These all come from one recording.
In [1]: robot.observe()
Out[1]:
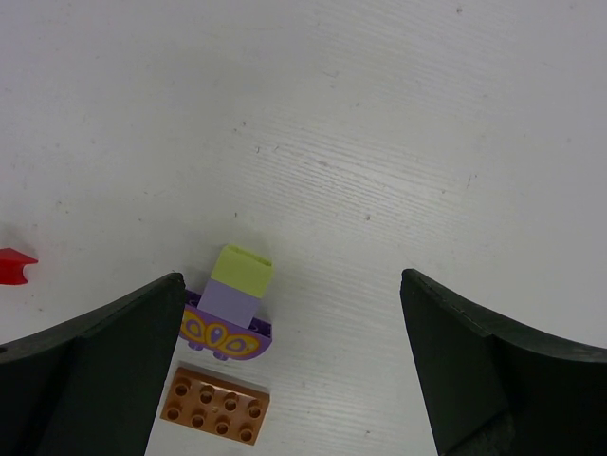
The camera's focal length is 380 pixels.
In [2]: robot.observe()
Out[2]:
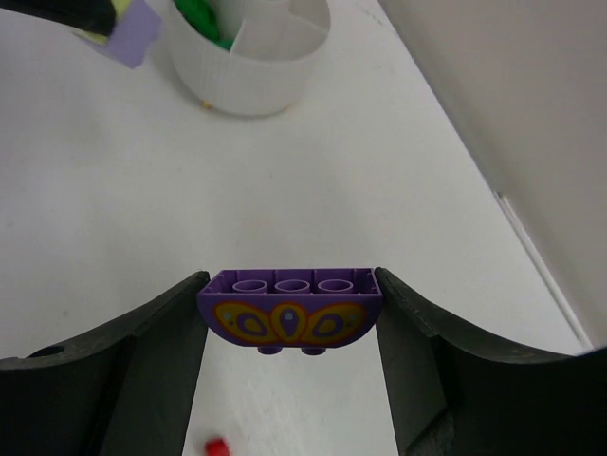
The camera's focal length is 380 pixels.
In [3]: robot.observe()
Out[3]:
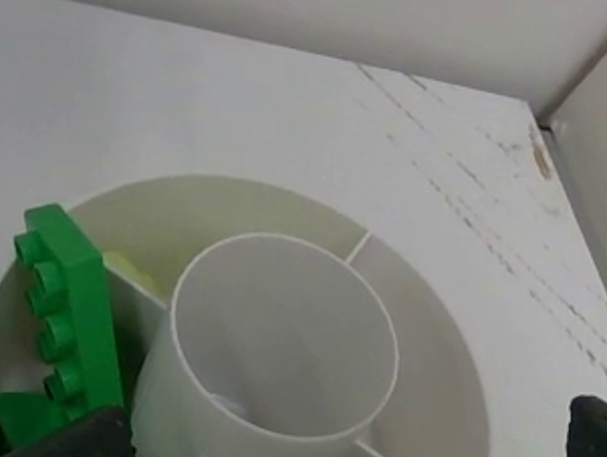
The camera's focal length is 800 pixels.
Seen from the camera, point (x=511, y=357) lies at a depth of 390mm.
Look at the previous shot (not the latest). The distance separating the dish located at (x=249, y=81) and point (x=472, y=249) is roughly 310mm.
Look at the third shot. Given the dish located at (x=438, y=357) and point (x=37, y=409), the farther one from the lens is the dish located at (x=438, y=357).
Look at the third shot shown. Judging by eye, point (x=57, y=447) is 119mm from the camera.
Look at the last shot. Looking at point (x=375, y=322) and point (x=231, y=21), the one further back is point (x=231, y=21).
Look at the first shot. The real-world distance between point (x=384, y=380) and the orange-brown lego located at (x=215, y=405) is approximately 113mm.
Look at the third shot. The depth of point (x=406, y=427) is 263mm.
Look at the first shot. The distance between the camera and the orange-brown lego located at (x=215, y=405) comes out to 236mm.
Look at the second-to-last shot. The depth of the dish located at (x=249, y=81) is 328mm.
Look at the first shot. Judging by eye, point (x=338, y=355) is 253mm from the camera.
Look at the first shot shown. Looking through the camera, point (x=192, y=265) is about 242mm away.
